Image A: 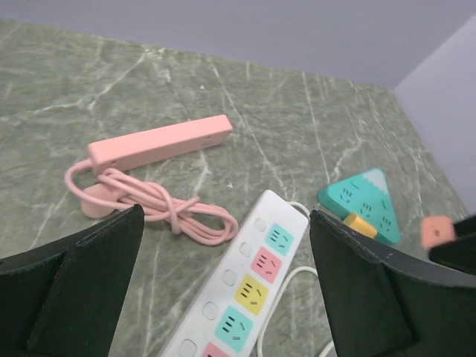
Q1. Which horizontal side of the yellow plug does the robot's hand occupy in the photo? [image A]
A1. left

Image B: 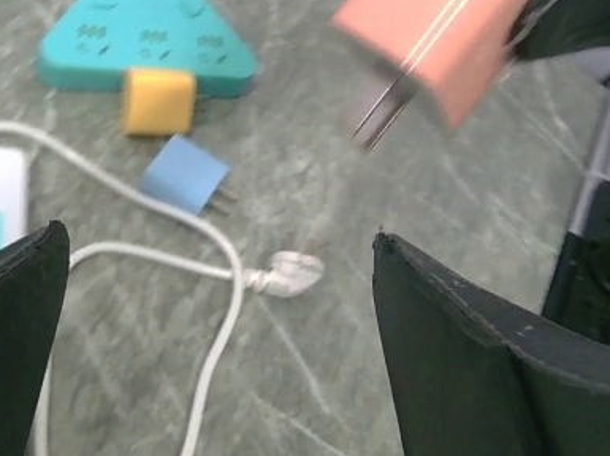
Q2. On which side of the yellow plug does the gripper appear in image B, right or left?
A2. right

